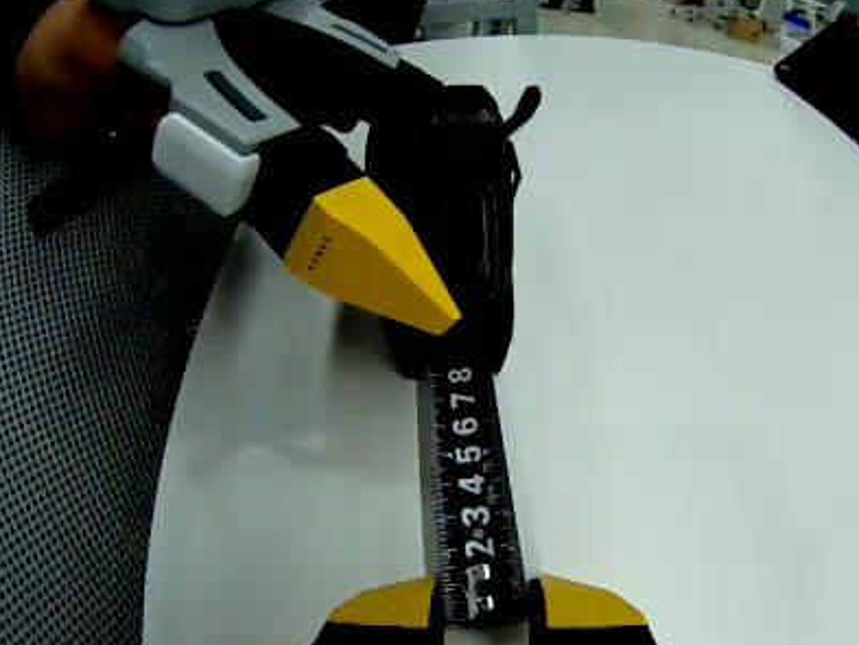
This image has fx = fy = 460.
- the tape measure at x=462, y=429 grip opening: 2cm
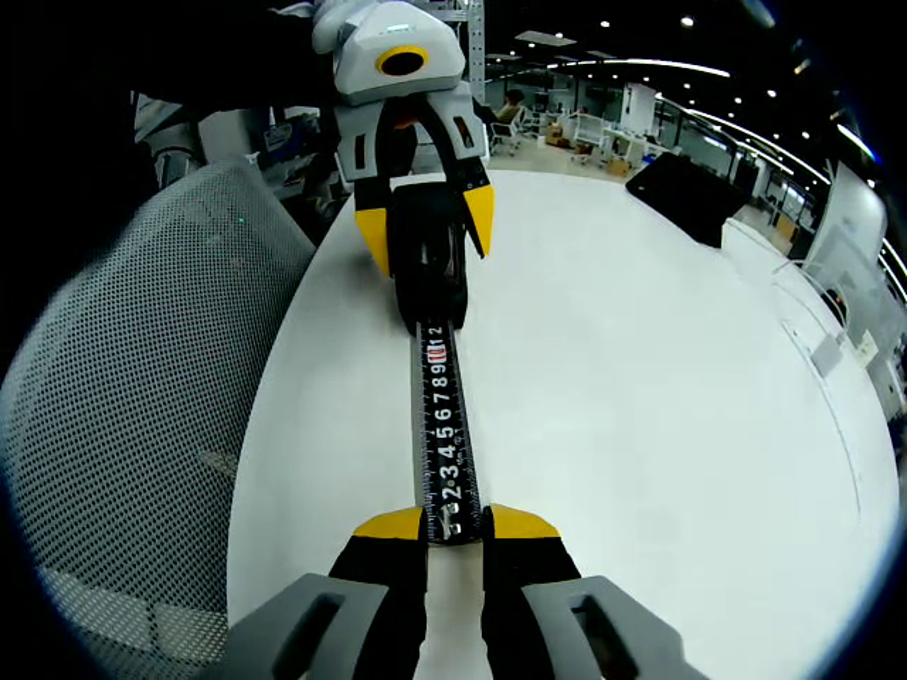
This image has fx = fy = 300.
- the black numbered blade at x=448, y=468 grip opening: 2cm
